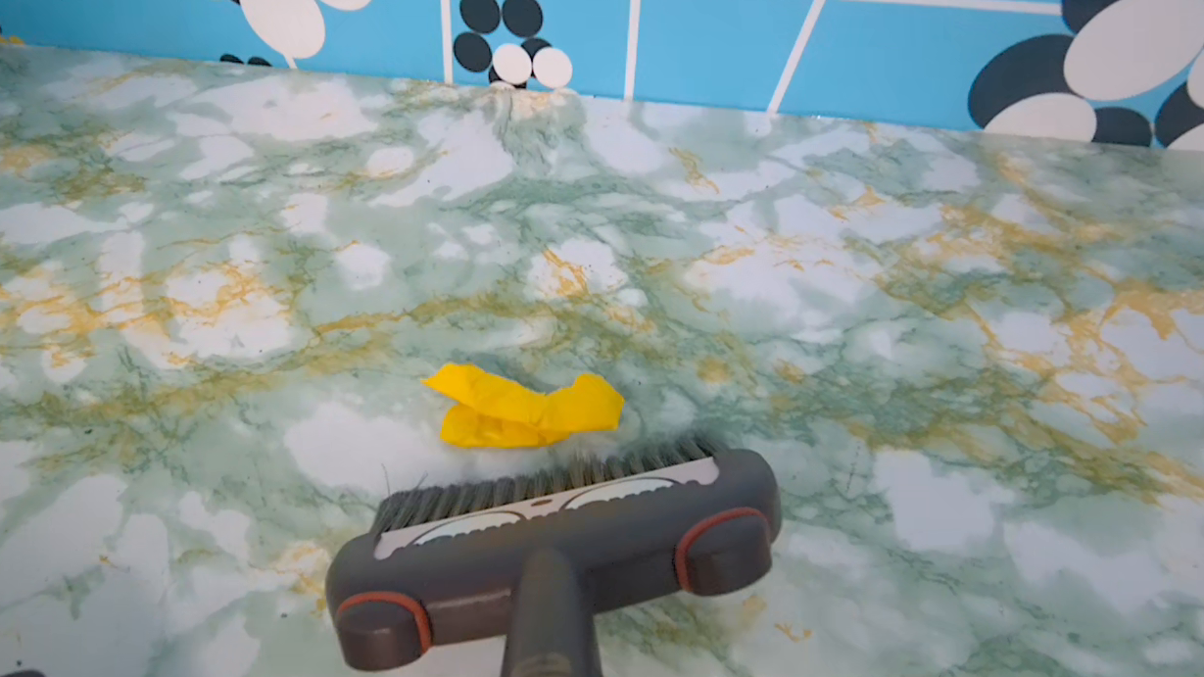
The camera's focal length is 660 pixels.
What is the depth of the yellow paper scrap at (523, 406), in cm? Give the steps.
Actual span ≈ 7.6 cm
Edge pixels: (455, 406), (623, 406)
Span in pixels = 623 - 455 = 168 px
Depth = focal length × actual span / span in pixels = 660 × 7.6 / 168 = 29.9 cm
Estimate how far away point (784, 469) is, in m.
0.28
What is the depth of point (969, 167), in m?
0.36
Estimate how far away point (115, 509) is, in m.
0.29
